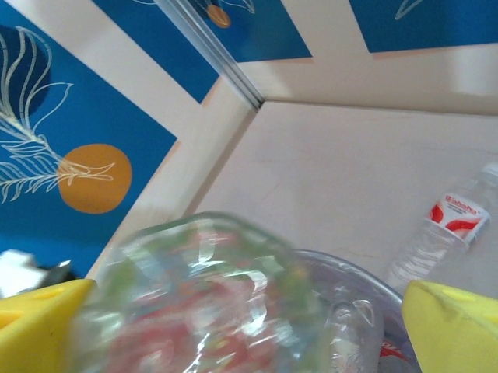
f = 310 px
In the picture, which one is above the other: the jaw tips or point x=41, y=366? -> The jaw tips.
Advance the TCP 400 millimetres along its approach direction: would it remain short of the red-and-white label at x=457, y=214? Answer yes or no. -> No.
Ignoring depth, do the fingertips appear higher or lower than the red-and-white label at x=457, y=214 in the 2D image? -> Lower.
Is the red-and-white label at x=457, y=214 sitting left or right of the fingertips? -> Right.
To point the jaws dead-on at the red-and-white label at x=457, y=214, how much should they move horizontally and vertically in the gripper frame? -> Right by 266 millimetres, down by 135 millimetres.
